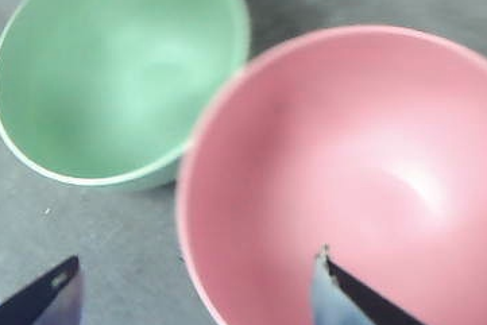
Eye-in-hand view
the green bowl at (111, 61) vs the red bowl at (383, 143) closer to fingers: the red bowl
